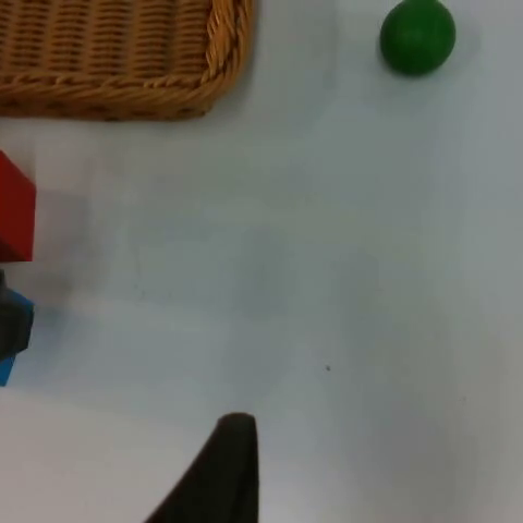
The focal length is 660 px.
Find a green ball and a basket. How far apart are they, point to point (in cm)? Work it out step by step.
Green ball: pixel (417, 36), depth ≈ 38.2 cm
Basket: pixel (82, 60), depth ≈ 40.9 cm
Offset in the image plane ≈ 20.0 cm
Depth offset = 40.9 - 38.2 = 2.7 cm
Straight-line distance = sqrt(offset in the image plane^2 + depth offset^2) = sqrt(20.0^2 + 2.7^2) = 20.2 cm
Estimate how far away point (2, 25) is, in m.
0.418
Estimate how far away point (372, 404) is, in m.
0.358
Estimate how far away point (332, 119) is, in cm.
40.9
